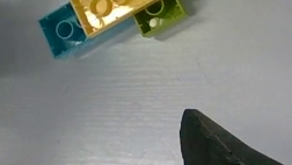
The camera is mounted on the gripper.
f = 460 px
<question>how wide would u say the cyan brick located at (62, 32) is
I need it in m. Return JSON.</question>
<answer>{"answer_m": 0.027}</answer>
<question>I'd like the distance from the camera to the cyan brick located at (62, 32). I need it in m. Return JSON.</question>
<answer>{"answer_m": 0.328}</answer>
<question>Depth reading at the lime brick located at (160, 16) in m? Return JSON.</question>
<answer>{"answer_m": 0.306}</answer>
